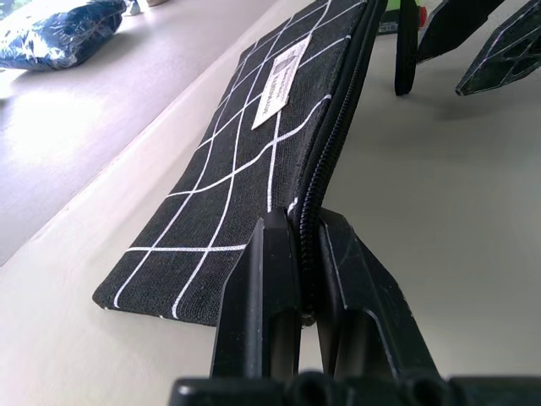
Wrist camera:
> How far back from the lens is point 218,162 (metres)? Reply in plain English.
Point 218,162 lies at roughly 0.183 m from the camera.
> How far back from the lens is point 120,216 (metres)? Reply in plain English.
Point 120,216 lies at roughly 0.196 m from the camera.
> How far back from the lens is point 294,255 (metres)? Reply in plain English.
Point 294,255 lies at roughly 0.071 m from the camera.
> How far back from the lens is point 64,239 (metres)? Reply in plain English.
Point 64,239 lies at roughly 0.190 m from the camera.
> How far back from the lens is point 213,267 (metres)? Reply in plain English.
Point 213,267 lies at roughly 0.131 m from the camera.
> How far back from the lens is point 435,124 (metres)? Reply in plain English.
Point 435,124 lies at roughly 0.189 m from the camera.
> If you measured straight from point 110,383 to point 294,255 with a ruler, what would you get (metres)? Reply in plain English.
Between point 110,383 and point 294,255, the distance is 0.105 m.
